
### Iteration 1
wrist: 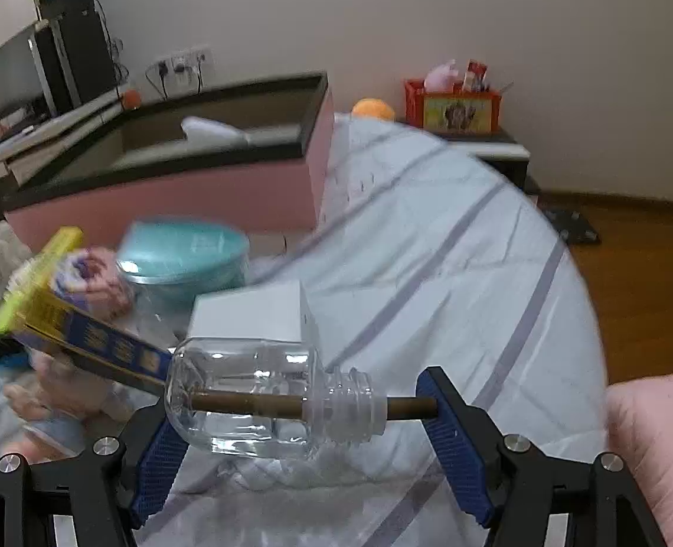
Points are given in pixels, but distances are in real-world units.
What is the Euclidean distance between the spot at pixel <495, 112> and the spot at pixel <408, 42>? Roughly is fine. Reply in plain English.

Best guess: 41 centimeters.

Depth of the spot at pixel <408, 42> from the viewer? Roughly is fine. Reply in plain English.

Roughly 114 centimeters from the viewpoint.

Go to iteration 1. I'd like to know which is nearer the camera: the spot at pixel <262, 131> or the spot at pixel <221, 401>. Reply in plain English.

Looks like the spot at pixel <221, 401>.


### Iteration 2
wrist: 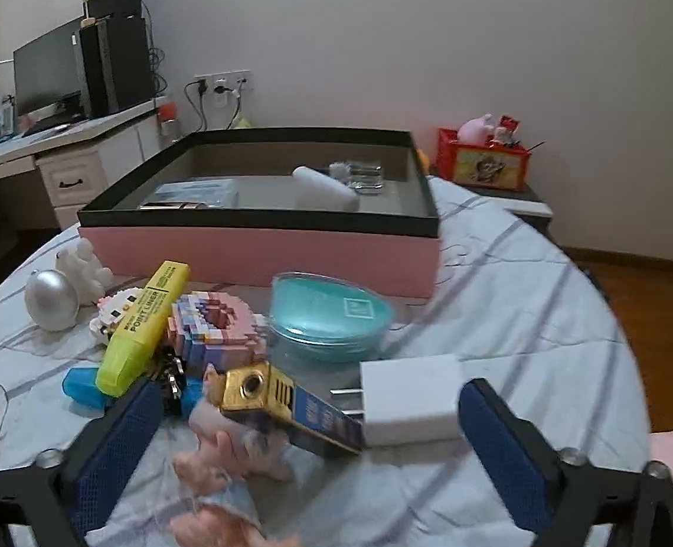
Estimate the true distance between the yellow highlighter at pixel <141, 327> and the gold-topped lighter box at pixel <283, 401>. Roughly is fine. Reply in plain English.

Just about 11 centimeters.

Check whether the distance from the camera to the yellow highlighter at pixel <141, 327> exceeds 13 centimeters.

yes


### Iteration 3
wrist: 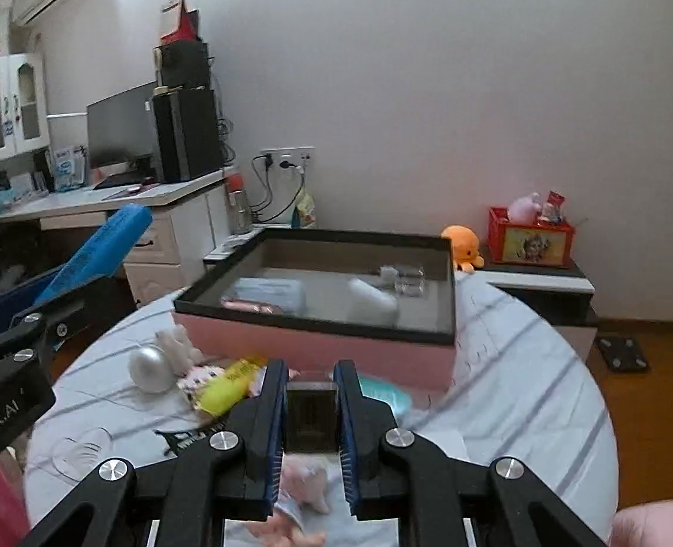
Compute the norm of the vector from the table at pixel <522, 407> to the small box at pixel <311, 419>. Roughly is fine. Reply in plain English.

It comes to 25 centimeters.

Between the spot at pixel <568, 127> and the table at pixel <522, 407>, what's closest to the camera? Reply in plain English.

It's the table at pixel <522, 407>.

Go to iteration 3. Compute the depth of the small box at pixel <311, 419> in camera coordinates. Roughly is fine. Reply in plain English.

9 centimeters.

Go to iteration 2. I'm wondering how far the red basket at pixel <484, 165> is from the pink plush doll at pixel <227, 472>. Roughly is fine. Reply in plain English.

The distance is about 128 centimeters.

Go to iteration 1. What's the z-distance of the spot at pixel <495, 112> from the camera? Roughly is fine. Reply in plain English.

I'd say 110 centimeters.

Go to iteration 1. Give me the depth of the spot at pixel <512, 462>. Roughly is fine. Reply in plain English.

Maybe 7 centimeters.

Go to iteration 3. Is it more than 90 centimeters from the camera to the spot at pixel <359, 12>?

yes

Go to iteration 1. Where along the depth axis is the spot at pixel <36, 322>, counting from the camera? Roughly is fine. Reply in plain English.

About 9 centimeters from the camera.

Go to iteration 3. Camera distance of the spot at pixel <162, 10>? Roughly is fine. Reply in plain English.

It's roughly 109 centimeters from the lens.

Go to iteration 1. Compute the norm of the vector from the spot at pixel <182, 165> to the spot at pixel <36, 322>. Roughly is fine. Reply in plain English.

Roughly 14 centimeters in a straight line.

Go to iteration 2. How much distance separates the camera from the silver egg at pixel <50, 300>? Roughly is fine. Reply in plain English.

Maybe 20 centimeters.

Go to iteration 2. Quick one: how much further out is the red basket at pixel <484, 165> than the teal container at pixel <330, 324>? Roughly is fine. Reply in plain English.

Approximately 99 centimeters.

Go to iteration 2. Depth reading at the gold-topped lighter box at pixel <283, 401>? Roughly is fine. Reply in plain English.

The depth is 11 centimeters.

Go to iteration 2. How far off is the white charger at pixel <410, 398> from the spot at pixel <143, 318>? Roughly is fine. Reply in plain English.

It's about 15 centimeters.

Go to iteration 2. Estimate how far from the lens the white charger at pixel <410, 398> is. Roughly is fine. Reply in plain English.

About 15 centimeters.

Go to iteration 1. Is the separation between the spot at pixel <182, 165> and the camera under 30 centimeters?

yes

